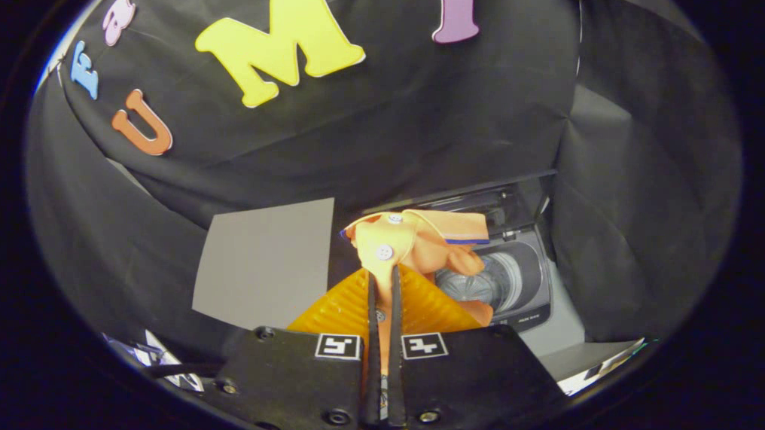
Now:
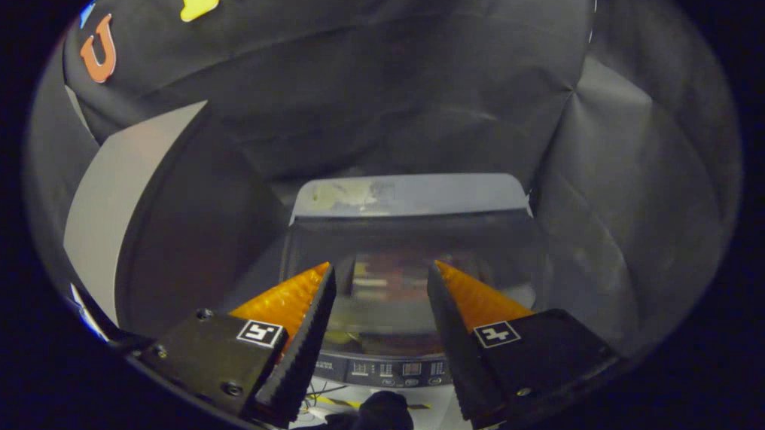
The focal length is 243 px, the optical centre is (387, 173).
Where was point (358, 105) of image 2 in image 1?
[404, 151]
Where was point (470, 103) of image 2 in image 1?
[489, 136]
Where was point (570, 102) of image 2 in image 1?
[566, 128]
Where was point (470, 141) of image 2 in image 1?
[493, 162]
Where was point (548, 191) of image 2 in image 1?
[559, 193]
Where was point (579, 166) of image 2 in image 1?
[578, 174]
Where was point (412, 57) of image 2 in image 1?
[441, 113]
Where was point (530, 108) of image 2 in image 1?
[535, 134]
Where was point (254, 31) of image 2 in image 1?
[313, 111]
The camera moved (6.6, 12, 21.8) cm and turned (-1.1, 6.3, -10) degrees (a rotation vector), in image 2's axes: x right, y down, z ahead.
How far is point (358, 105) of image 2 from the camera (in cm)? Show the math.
Match in image 1: (404, 151)
Lens distortion: too large to triangulate
Depth ≈ 66.9 cm
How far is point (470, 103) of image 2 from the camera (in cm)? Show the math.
Match in image 1: (489, 136)
Lens distortion: too large to triangulate
Depth ≈ 65.4 cm
